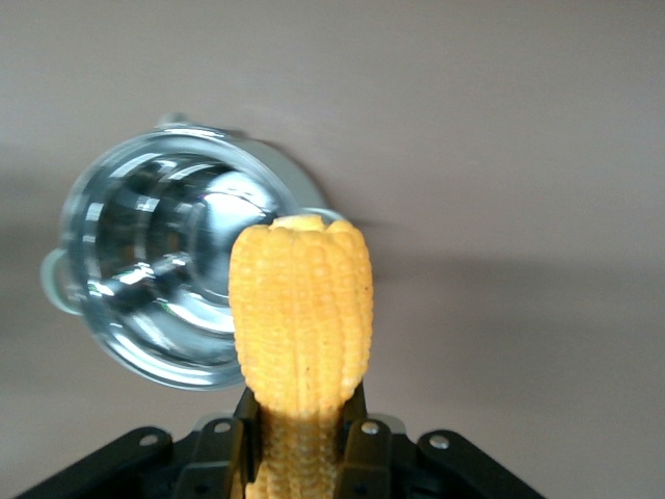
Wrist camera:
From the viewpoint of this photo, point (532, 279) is 17.7 inches away.
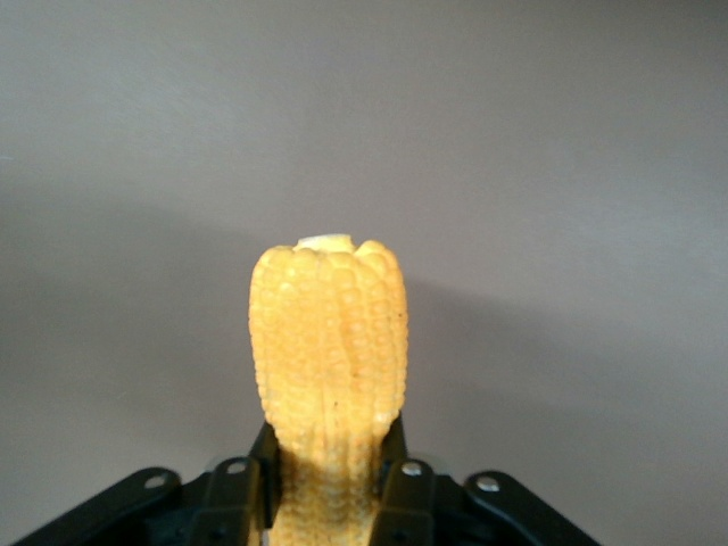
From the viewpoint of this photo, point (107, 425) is 12.1 inches away.
